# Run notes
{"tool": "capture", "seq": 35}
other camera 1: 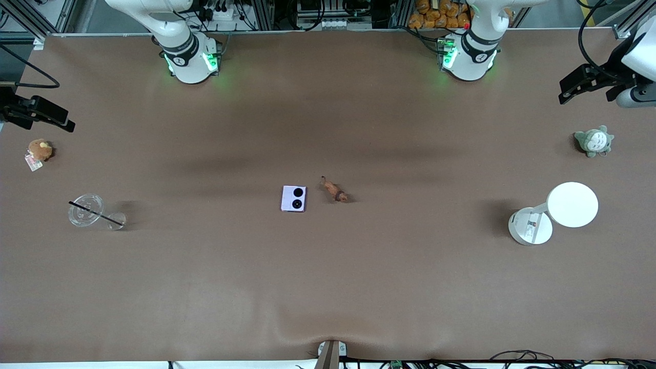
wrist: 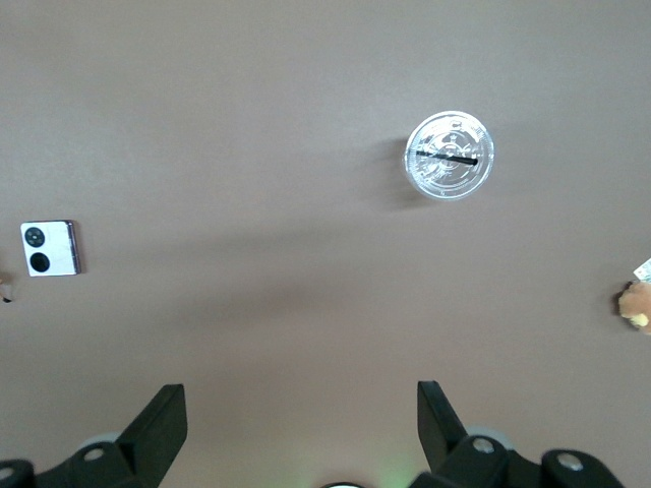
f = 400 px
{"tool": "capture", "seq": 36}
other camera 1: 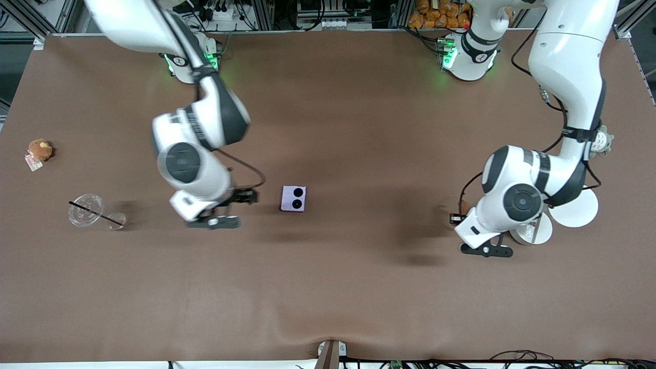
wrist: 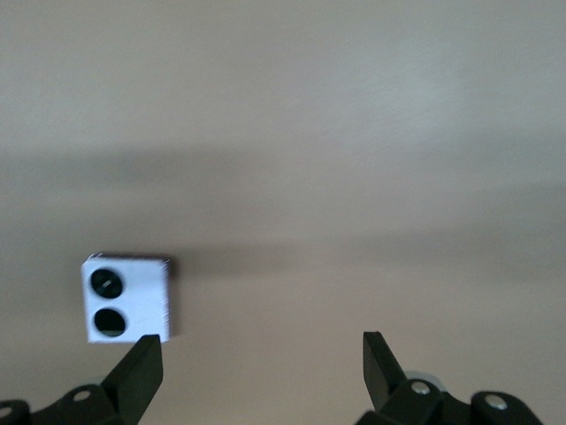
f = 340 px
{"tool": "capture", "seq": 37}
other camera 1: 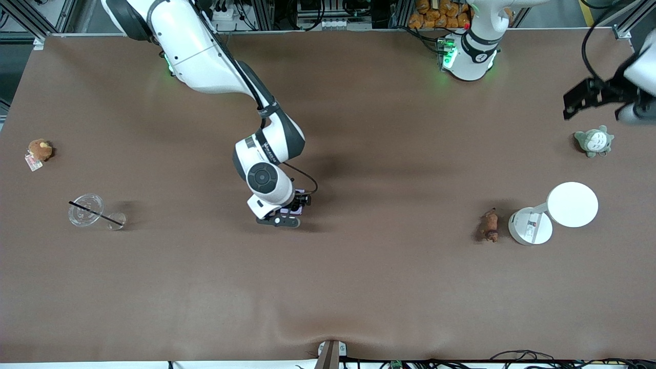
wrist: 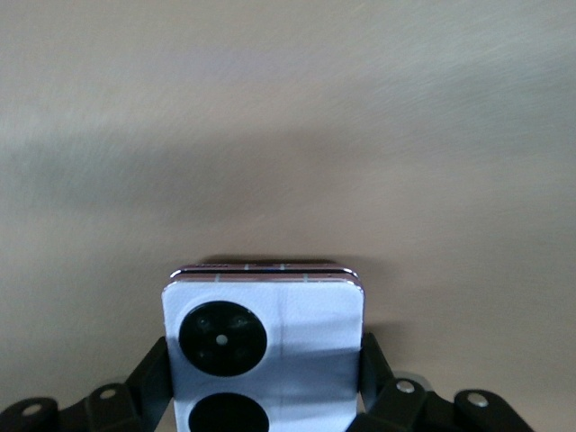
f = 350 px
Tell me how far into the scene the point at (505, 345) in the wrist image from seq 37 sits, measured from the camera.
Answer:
15.2 centimetres
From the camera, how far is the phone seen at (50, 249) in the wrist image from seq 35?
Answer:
60.7 centimetres
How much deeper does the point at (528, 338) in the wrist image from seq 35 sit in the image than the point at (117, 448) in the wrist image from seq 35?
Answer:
51.0 centimetres
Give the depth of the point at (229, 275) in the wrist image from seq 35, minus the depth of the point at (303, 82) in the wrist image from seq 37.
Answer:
48.9 centimetres
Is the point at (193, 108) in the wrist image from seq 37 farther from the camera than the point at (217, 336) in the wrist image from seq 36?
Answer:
No
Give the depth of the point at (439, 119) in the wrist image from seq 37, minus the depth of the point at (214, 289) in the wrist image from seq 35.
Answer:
-49.4 centimetres
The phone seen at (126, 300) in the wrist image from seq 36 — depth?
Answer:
31.7 centimetres
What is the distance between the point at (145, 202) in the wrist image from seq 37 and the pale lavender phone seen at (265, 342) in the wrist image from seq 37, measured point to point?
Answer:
7.5 centimetres
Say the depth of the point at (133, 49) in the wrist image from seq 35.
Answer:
56.1 centimetres
